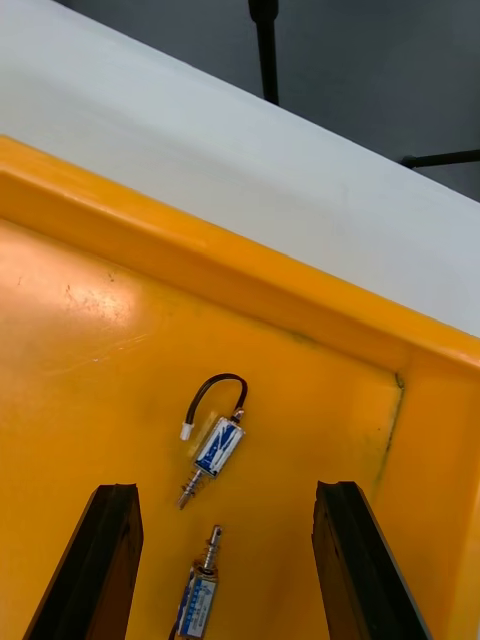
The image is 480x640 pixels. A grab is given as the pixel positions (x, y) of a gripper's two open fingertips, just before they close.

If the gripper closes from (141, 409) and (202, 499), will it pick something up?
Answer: No

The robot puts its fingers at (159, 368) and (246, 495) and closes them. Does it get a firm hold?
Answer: Yes

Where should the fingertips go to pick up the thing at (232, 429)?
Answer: [[158, 426], [255, 447]]

